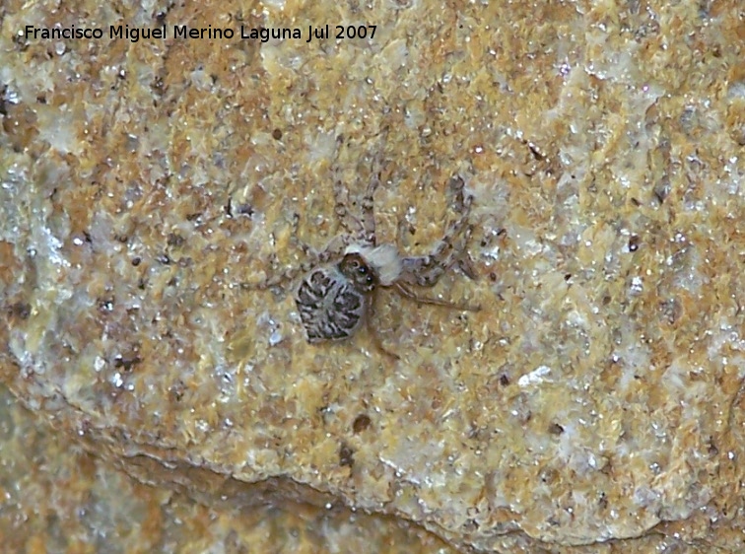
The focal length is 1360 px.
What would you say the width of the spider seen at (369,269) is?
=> 1.1 cm
